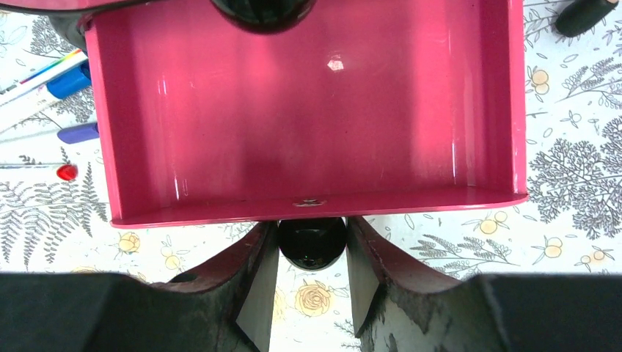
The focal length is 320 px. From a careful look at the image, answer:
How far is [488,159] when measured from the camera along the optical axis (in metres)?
0.139

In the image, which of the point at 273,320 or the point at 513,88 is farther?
the point at 273,320

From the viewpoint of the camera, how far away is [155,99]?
0.152m

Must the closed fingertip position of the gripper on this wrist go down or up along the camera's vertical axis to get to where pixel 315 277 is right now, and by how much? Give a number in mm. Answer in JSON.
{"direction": "down", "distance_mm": 56}

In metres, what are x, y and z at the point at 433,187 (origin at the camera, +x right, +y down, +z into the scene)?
(0.056, 0.004, 0.150)

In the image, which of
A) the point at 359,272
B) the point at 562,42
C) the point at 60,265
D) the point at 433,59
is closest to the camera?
the point at 359,272

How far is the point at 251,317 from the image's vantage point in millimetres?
81

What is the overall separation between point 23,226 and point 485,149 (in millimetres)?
343

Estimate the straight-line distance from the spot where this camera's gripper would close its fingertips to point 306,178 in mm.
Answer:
20

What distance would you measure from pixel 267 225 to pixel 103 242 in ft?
0.671

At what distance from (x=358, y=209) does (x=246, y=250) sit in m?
0.050

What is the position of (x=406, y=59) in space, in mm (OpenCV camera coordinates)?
(44, -57, 148)

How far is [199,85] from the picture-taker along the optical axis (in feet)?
0.501

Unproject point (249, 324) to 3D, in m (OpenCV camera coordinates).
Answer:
(-0.016, 0.036, 0.079)

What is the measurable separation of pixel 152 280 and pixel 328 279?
5.61 inches

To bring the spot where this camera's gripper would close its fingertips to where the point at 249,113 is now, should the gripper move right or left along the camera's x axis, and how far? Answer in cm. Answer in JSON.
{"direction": "left", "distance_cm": 3.1}

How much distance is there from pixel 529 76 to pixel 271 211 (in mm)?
201

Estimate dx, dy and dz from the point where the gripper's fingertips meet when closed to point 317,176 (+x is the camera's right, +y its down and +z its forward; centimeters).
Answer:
(0.2, -2.0, 0.7)

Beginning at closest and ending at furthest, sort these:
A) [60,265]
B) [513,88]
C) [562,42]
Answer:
[513,88] < [562,42] < [60,265]

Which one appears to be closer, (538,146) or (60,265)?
(538,146)

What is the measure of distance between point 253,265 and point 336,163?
80 millimetres

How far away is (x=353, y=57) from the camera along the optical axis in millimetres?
151

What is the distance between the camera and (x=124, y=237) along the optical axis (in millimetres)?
252

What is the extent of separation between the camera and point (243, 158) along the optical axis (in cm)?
15.6

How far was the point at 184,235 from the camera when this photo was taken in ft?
0.812

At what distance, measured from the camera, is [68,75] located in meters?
0.230

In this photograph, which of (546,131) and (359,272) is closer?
(359,272)
